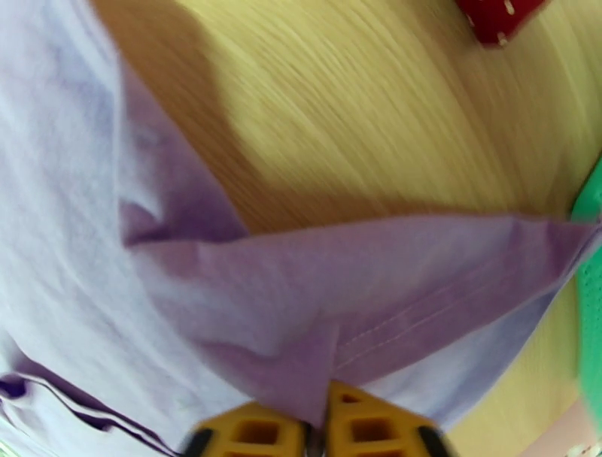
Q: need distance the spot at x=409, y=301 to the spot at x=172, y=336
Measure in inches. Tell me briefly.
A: Around 3 inches.
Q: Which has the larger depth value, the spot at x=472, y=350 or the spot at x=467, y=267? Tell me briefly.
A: The spot at x=472, y=350 is further.
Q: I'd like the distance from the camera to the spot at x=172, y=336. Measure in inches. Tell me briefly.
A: 4 inches.
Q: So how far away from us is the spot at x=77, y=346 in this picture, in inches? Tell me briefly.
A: Looks like 4 inches.
